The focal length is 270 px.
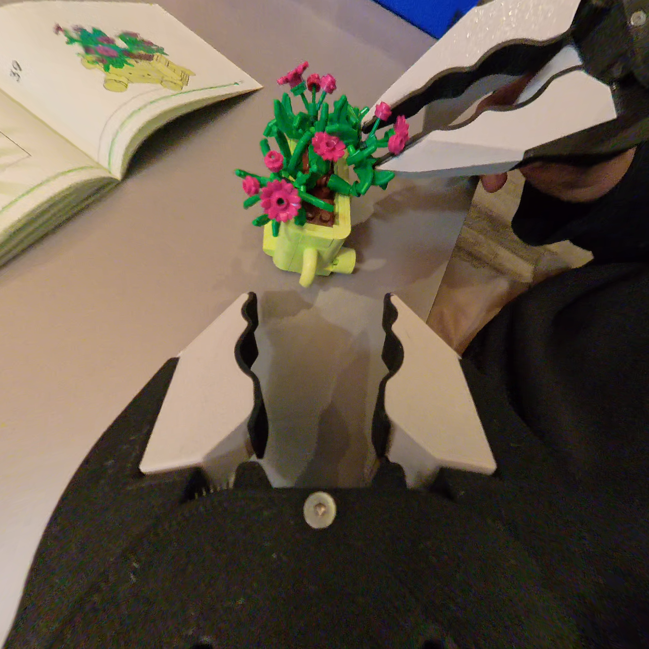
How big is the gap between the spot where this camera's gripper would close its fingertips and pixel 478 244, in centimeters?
119.7

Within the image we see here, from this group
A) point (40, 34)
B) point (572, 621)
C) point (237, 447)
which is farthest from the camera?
point (40, 34)

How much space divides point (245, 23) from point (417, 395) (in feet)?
1.045

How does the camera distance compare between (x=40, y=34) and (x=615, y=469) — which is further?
(x=40, y=34)

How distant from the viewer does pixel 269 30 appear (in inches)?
8.98

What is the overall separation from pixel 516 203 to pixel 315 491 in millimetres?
1549

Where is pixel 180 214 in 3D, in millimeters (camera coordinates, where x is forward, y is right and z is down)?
(167, -88, -68)

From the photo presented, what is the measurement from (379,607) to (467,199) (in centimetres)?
25.6

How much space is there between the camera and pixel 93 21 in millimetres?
173

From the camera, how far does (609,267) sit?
20.5 centimetres

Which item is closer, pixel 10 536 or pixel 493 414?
pixel 493 414

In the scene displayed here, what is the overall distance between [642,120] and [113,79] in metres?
0.266

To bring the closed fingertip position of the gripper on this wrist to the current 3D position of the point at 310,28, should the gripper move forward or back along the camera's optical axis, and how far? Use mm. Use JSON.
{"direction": "forward", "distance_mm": 87}

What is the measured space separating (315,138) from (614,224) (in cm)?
24.2

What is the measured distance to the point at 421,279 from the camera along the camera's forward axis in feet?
0.627

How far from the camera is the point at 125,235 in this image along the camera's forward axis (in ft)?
0.511

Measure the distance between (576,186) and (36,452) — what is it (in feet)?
1.076

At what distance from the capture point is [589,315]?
179 millimetres

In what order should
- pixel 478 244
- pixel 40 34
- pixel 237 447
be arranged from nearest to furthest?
pixel 237 447
pixel 40 34
pixel 478 244

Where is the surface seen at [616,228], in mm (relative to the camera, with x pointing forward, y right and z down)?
(208, 223, -73)

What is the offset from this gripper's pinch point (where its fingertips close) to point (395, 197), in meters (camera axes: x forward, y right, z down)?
(0.054, 0.054, -0.082)

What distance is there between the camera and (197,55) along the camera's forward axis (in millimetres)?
198

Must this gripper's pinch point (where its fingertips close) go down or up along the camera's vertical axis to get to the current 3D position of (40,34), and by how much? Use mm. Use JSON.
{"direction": "up", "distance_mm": 149}

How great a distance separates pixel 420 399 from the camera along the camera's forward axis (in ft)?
0.253

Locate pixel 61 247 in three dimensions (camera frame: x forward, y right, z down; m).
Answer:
(0.147, -0.142, -0.041)

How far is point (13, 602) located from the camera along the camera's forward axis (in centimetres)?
10.6
